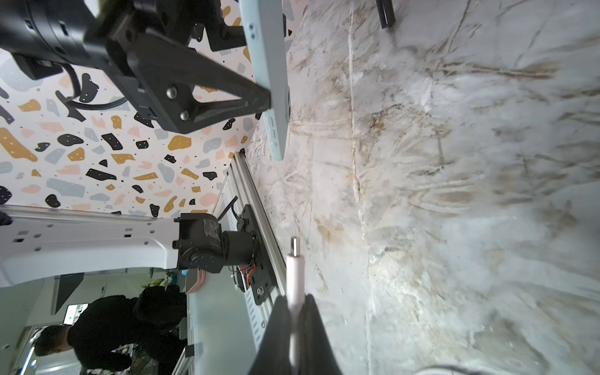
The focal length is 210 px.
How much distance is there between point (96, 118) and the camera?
18.82 inches

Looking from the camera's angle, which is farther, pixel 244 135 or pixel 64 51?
pixel 244 135

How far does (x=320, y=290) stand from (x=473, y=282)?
17.1 centimetres

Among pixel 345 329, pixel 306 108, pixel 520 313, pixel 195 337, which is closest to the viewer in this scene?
pixel 520 313

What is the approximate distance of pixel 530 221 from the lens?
143 mm

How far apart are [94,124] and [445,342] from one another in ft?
2.326

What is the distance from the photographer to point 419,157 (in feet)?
0.682

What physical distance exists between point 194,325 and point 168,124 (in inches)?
29.70

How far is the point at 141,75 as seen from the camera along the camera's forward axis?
0.116 metres

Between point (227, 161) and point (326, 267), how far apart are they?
0.491 metres

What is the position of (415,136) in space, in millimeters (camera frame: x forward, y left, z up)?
(215, -123, 48)

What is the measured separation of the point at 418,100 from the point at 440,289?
17.0 centimetres

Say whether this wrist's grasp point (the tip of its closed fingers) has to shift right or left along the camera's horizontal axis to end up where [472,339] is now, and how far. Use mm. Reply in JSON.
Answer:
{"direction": "right", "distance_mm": 130}

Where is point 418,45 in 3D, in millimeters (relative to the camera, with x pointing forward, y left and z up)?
(228, -134, 142)

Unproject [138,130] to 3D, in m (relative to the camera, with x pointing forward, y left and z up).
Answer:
(0.523, 0.393, 0.130)

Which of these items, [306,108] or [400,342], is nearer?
[400,342]

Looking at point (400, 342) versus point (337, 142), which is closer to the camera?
point (400, 342)

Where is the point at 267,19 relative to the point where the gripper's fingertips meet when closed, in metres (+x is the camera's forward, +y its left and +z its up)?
(0.019, 0.016, 0.135)

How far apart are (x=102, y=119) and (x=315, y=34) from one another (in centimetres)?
50.6

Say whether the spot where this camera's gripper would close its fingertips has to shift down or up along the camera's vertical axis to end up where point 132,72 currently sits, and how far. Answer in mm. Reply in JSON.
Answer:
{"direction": "up", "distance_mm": 115}

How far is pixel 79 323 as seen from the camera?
1786 mm

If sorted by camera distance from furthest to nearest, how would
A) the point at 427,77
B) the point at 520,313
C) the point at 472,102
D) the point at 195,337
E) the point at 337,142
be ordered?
the point at 195,337 > the point at 337,142 > the point at 427,77 > the point at 472,102 > the point at 520,313

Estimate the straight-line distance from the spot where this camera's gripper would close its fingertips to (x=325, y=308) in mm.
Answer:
202

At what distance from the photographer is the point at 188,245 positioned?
13.21 inches

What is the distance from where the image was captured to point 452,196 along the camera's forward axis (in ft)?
0.593

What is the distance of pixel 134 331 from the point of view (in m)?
1.857

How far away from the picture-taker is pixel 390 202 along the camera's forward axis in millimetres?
224
